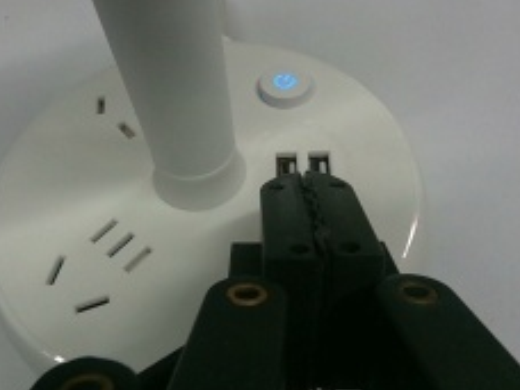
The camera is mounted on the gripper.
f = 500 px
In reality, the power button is 16 millimetres wide.
